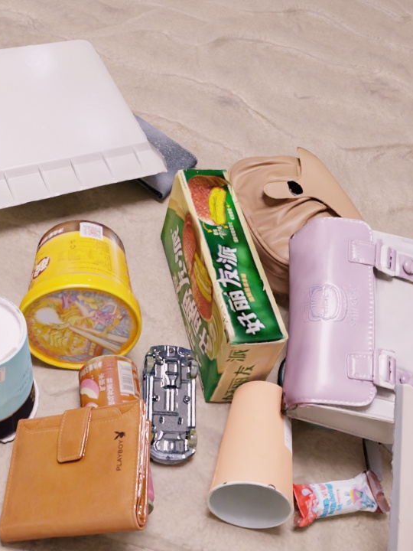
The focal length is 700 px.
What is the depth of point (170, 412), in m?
0.677
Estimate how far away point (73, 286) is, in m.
0.654
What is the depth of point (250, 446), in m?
0.628
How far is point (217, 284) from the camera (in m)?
0.728
